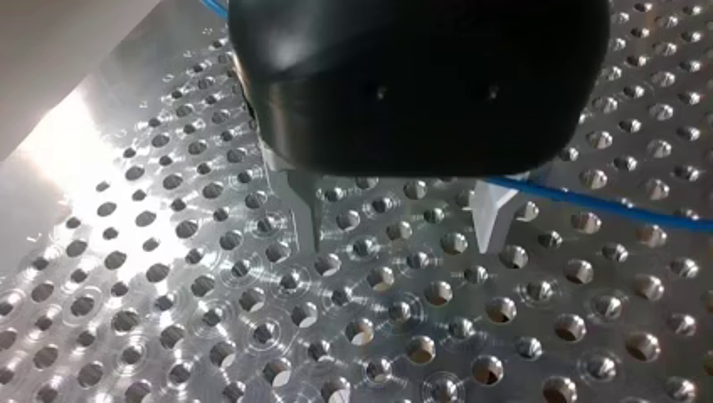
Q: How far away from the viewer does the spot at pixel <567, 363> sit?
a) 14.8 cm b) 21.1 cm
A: a
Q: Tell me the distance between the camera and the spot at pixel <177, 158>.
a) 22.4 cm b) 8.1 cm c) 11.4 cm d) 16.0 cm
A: a
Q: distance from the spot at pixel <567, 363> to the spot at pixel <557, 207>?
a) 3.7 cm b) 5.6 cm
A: b
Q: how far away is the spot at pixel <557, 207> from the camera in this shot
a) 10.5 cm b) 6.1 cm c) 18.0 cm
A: c
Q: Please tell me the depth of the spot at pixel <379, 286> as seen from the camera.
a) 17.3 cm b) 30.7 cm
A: a
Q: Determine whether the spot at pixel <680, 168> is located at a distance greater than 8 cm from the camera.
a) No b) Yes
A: b
